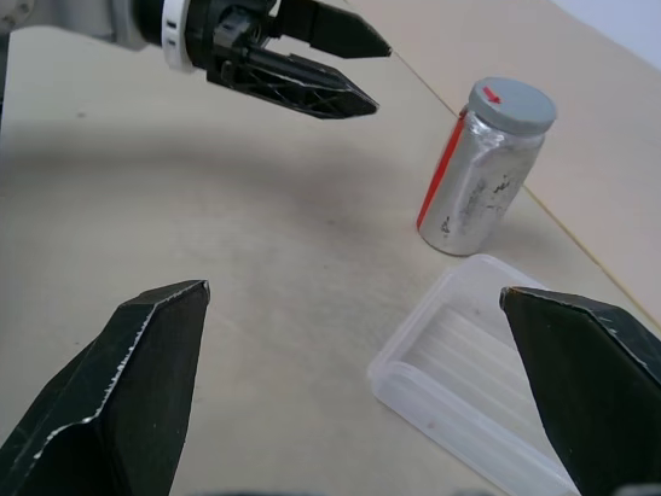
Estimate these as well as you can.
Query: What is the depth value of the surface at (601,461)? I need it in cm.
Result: 7.3 cm or so.
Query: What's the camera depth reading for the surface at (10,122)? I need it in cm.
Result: Looks like 34.7 cm.
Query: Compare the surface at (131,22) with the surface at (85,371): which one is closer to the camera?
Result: The surface at (85,371) is closest.
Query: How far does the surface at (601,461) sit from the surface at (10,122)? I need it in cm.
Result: 41.1 cm
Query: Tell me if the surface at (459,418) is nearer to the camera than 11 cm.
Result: No.
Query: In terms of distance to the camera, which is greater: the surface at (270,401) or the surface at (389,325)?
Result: My answer is the surface at (389,325).
